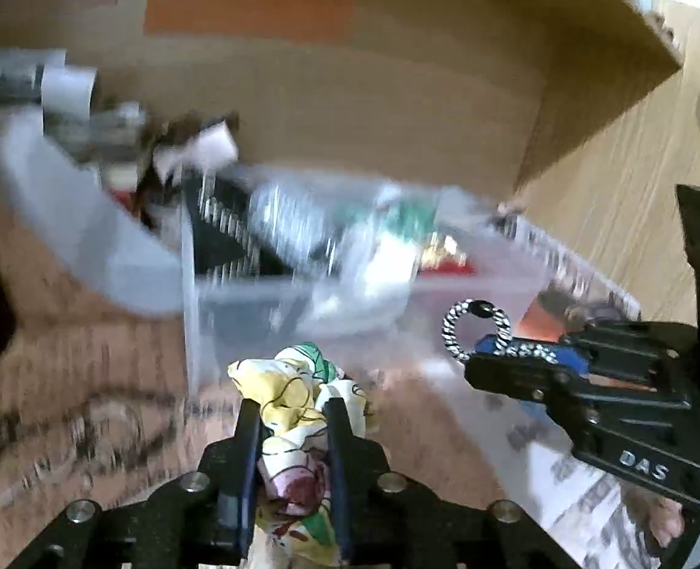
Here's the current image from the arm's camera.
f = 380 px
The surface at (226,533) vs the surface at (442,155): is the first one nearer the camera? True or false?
true
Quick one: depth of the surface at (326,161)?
0.421 m
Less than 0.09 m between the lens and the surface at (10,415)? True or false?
false
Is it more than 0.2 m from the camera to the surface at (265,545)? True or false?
false
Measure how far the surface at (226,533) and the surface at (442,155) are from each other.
0.487 m
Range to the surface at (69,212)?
0.205 m
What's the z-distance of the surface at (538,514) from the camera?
0.167 m
